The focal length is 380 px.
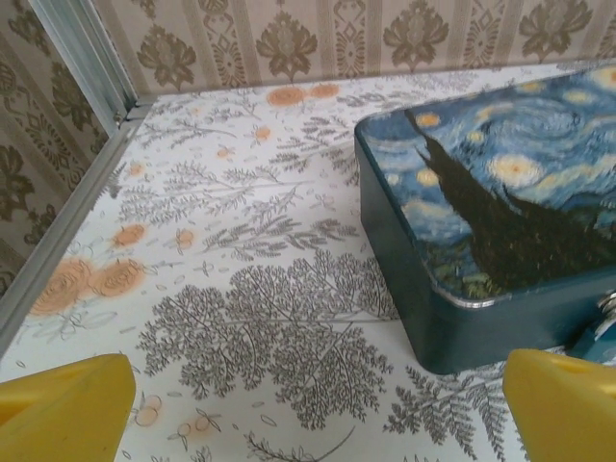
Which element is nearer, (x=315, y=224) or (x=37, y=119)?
(x=315, y=224)

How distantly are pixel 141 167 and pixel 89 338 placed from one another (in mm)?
165

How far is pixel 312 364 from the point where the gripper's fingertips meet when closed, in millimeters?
111

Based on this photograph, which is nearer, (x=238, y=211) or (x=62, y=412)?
(x=62, y=412)

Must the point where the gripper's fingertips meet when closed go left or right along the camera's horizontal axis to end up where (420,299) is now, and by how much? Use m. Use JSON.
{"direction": "right", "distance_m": 0.045}

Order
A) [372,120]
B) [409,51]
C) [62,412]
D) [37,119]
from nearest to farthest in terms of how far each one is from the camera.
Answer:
[62,412] → [372,120] → [37,119] → [409,51]

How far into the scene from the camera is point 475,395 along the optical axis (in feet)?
0.592

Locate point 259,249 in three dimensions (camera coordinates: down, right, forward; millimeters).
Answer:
(12, -35, 256)

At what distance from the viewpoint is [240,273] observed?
9.61 inches

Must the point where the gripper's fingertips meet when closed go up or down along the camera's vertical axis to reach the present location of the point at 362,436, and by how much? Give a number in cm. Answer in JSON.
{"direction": "down", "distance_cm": 6.1}

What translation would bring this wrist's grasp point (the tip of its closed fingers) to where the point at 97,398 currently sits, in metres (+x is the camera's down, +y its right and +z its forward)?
(0.002, -0.048, -0.013)

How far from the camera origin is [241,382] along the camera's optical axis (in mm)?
197

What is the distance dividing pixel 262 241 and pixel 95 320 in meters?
0.115

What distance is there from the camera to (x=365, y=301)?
221 mm

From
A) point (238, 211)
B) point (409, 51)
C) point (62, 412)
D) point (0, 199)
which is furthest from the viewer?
point (409, 51)

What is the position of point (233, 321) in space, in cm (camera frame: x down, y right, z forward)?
(5.3, -4.6, 22.1)

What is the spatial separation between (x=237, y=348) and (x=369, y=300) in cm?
8.0

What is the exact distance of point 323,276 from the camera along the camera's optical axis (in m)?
0.235

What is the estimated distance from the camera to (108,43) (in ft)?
1.367

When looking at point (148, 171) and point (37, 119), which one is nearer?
point (148, 171)

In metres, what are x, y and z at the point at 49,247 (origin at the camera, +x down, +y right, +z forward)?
(0.014, -0.222, 0.315)

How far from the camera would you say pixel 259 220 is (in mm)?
274

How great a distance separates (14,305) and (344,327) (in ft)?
0.734

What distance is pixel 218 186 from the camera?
30.5cm

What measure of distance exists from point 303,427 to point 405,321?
0.242 feet

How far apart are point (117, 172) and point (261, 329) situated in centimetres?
21.5

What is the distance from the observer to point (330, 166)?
30.6 cm
